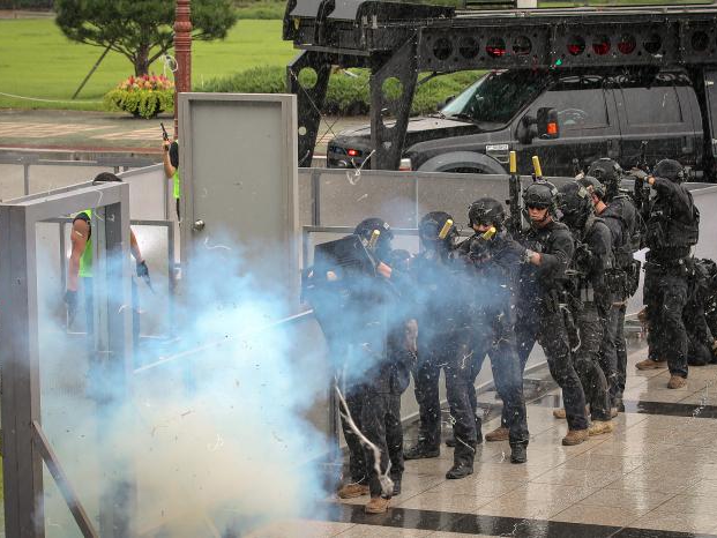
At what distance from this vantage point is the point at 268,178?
10.1 metres

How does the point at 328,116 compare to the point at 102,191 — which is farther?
the point at 328,116

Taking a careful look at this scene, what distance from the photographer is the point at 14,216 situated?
21.9 feet

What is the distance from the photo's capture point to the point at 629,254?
10.6 m

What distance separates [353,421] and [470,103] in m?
9.37

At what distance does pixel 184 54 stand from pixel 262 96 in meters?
9.27

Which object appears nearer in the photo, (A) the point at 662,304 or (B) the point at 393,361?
(B) the point at 393,361

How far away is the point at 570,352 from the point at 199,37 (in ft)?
97.2

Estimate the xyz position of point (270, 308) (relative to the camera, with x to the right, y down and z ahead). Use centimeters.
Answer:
(-61, 28, 1050)

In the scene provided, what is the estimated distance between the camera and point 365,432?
344 inches

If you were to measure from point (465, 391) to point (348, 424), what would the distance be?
961 millimetres

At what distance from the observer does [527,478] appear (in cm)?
927

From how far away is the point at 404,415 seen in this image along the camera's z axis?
10.3 m

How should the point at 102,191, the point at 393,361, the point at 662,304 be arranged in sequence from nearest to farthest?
the point at 102,191 → the point at 393,361 → the point at 662,304

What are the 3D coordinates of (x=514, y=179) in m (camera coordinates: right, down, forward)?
(1.09, -0.63, 10.59)

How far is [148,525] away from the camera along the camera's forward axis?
780cm

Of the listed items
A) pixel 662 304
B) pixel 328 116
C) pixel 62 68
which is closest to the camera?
pixel 662 304

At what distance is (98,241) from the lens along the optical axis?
7392mm

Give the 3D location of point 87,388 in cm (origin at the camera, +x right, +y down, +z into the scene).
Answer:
(-134, 59, 747)

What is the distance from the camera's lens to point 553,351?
9.73 metres

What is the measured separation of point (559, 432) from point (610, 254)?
4.17 feet

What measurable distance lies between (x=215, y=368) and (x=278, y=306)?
2255 mm

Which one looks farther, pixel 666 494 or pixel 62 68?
pixel 62 68
